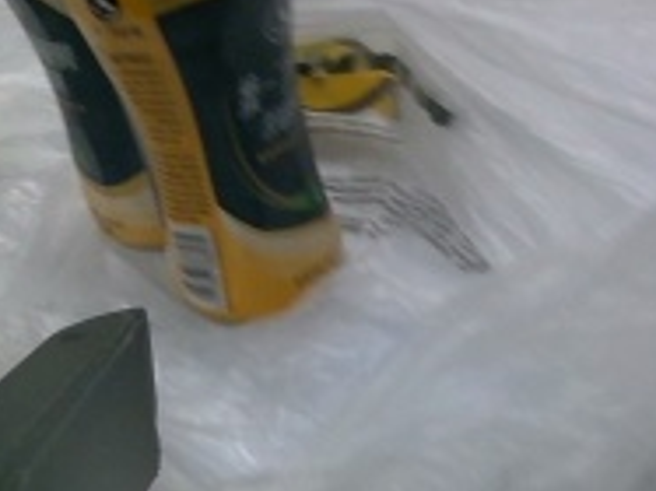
Query: The spot at pixel x=534, y=236 or the bottle at x=170, y=92, farther from camera? Use a full sentence.
Result: Between the bottle at x=170, y=92 and the spot at pixel x=534, y=236, the one that lies farther from the camera is the spot at pixel x=534, y=236.
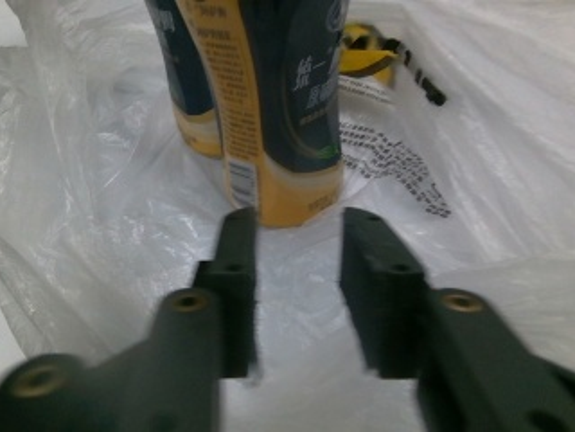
Query: The dark-labelled bottle at x=281, y=99 or the spot at pixel x=81, y=317, farther from camera? Use a full sentence.
Result: Between the spot at pixel x=81, y=317 and the dark-labelled bottle at x=281, y=99, the one that lies farther from the camera is the spot at pixel x=81, y=317.
